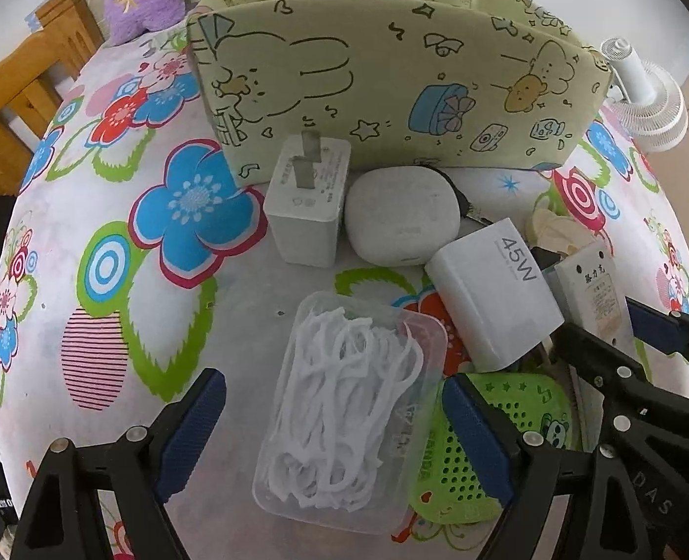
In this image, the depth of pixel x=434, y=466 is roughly 10.5 centimeters.
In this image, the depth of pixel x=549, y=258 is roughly 13.9 centimeters.
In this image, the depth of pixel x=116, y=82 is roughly 19.4 centimeters.
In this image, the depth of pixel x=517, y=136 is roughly 12.9 centimeters.
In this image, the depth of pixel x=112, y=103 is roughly 18.2 centimeters.
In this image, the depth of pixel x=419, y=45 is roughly 8.0 centimeters.
